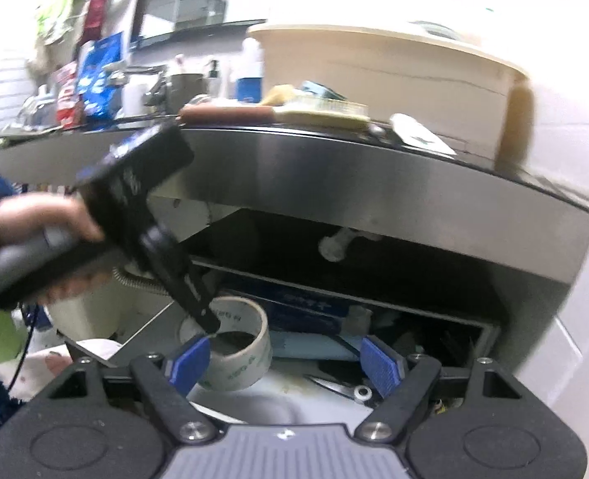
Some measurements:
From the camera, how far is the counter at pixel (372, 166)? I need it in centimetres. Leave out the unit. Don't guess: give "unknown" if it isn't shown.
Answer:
24.1
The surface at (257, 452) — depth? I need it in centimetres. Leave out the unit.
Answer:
4.5
